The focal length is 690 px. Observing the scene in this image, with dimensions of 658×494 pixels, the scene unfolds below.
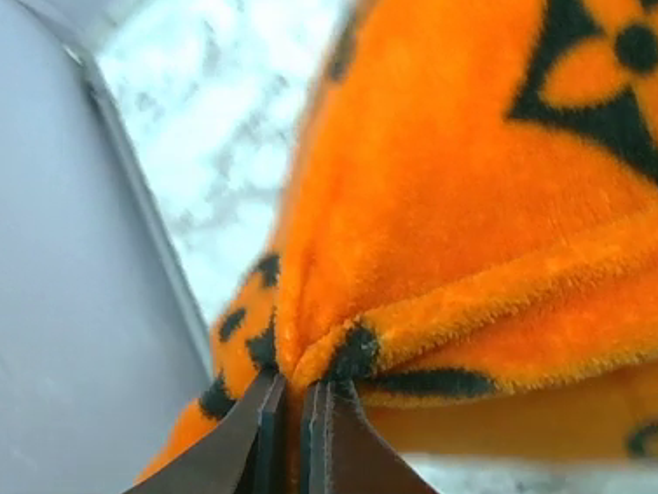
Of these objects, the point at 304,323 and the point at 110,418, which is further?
the point at 110,418

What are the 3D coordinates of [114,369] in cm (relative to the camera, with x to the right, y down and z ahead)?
(-16.2, 9.2, 51.1)

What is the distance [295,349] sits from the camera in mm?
133

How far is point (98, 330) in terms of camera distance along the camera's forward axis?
0.521 m

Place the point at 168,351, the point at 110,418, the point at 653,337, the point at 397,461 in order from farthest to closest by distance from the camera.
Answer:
the point at 168,351
the point at 110,418
the point at 653,337
the point at 397,461

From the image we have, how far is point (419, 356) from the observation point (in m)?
0.137

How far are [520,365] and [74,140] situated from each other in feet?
1.911

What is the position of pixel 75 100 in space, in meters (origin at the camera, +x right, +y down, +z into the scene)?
(-0.246, -0.141, 0.676)

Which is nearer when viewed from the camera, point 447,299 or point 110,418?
point 447,299

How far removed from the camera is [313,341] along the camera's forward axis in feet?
0.443

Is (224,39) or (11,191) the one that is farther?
(224,39)

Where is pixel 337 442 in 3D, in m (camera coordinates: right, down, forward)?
(0.001, 0.028, 0.096)

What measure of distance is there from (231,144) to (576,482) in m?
0.392

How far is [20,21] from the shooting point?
2.182 ft

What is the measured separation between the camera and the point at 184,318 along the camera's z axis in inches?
24.45

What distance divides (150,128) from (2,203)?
18.4cm

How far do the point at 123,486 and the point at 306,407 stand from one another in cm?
39.2

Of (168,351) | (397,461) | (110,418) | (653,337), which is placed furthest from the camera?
(168,351)

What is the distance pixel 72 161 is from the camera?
2.013 feet

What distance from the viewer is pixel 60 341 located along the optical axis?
480 mm

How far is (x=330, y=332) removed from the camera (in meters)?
0.134

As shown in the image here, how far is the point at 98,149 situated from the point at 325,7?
252 millimetres

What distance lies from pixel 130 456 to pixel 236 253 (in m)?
0.192
